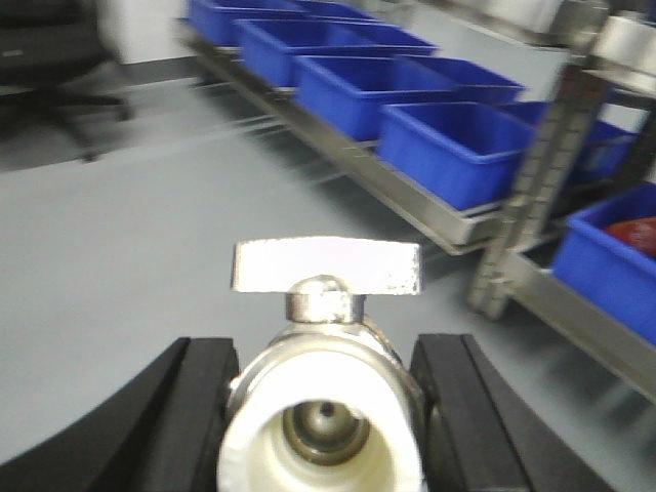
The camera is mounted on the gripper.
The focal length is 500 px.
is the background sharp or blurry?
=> The background is blurry.
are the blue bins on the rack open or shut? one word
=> Open
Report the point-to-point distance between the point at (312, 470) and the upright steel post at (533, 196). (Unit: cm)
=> roughly 135 centimetres
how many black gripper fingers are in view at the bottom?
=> Two black gripper fingers are in view.
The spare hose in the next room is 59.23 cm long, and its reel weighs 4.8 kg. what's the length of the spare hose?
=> The spare hose is 59.23 cm long.
